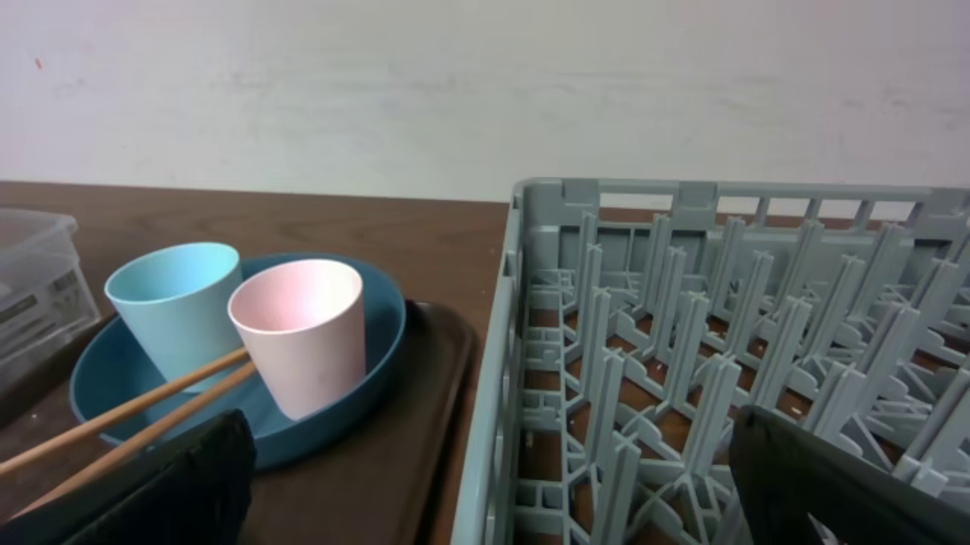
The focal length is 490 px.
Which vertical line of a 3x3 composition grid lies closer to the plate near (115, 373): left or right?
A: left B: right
A: left
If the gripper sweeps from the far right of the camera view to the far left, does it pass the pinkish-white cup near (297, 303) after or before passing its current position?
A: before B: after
B: after
